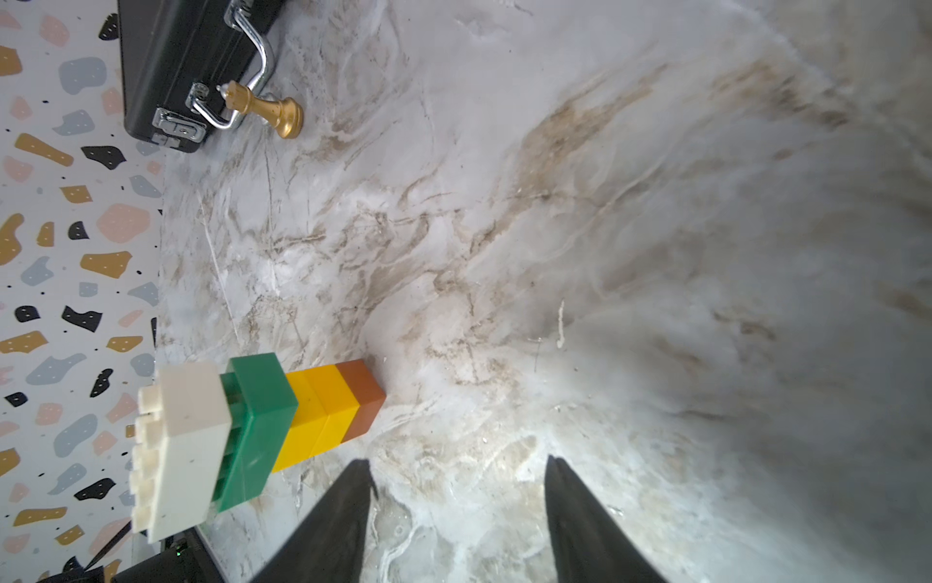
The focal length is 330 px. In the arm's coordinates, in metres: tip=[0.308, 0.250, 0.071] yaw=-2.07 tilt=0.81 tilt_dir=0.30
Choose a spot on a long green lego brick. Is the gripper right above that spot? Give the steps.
Long green lego brick: pixel (260, 395)
Going straight down, the gripper lands at: (540, 423)
Error right in the picture ≈ -0.093 m
Error up in the picture ≈ 0.011 m
Picture right, in the arm's axes = (cos(yaw), sin(yaw)) = (cos(-2.07), sin(-2.07)) = (-0.479, -0.878)
Picture up, in the arm's axes = (-sin(yaw), cos(yaw)) = (0.878, -0.479)
Move = error right · picture right + error up · picture up = -0.093 · (-0.479, -0.878) + 0.011 · (0.878, -0.479) = (0.054, 0.076) m
New position = tip + move = (0.308, 0.250) + (0.054, 0.076) = (0.362, 0.326) m
Distance to move = √(0.054² + 0.076²) = 0.093 m
Lined up (within 0.02 m)? 0.093 ≥ 0.02, so no
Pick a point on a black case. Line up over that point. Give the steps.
Black case: pixel (179, 45)
Going straight down, the gripper lands at: (540, 423)
Error right in the picture ≈ -0.291 m
Error up in the picture ≈ 0.255 m
Picture right, in the arm's axes = (cos(yaw), sin(yaw)) = (cos(-2.07), sin(-2.07)) = (-0.479, -0.878)
Picture up, in the arm's axes = (-sin(yaw), cos(yaw)) = (0.878, -0.479)
Move = error right · picture right + error up · picture up = -0.291 · (-0.479, -0.878) + 0.255 · (0.878, -0.479) = (0.363, 0.133) m
New position = tip + move = (0.308, 0.250) + (0.363, 0.133) = (0.671, 0.383) m
Distance to move = √(0.363² + 0.133²) = 0.387 m
Lined up to begin with (within 0.02 m)? 0.387 ≥ 0.02, so no
